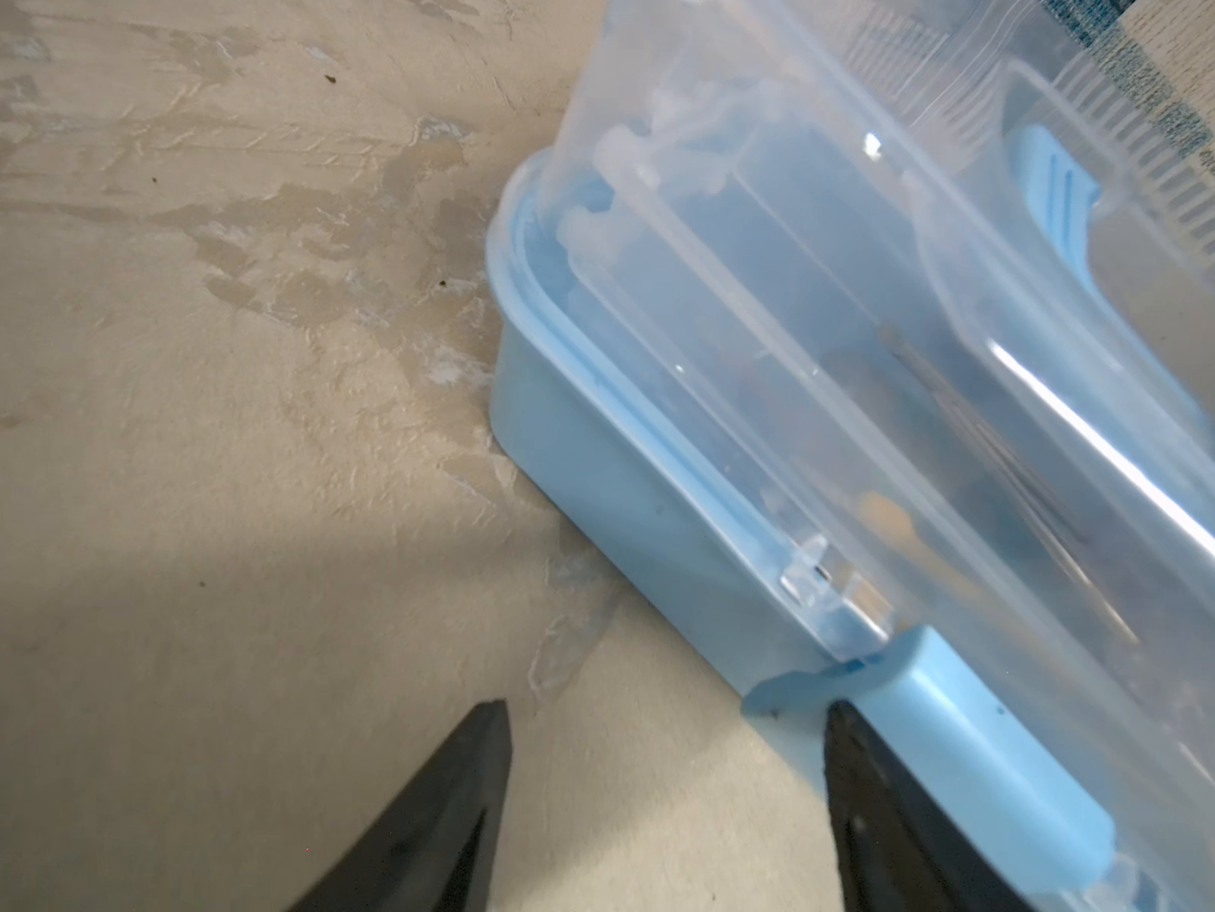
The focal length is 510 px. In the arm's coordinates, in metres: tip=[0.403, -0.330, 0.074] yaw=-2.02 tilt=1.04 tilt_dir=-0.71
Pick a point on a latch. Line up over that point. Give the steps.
Latch: at (989, 734)
Spot straight below the gripper: (575, 743)
Gap right in the image ≈ 0.048 m
Gap up in the image ≈ 0.000 m
Image right, in the arm's axes = (cos(yaw), sin(yaw)) = (cos(-2.02), sin(-2.02)) = (-0.434, -0.901)
Image up, in the arm's axes = (-sin(yaw), cos(yaw)) = (0.901, -0.434)
Move = gap right · image right + gap up · image up = 0.048 · (-0.434, -0.901) + 0.000 · (0.901, -0.434) = (-0.021, -0.043) m
Target = tip + move = (0.403, -0.330) + (-0.021, -0.043) = (0.382, -0.373) m
Length of the move = √((-0.021)² + (-0.043)²) = 0.048 m
Lined up to begin with (within 0.02 m)? 0.048 ≥ 0.02, so no
